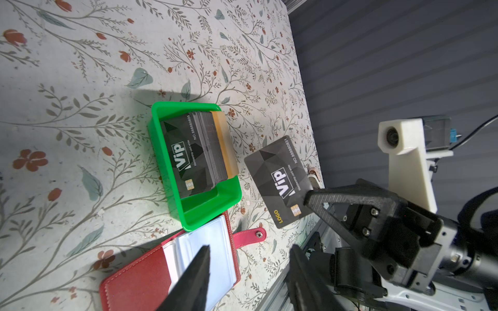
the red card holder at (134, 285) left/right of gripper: left
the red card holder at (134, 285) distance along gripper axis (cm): 3.3
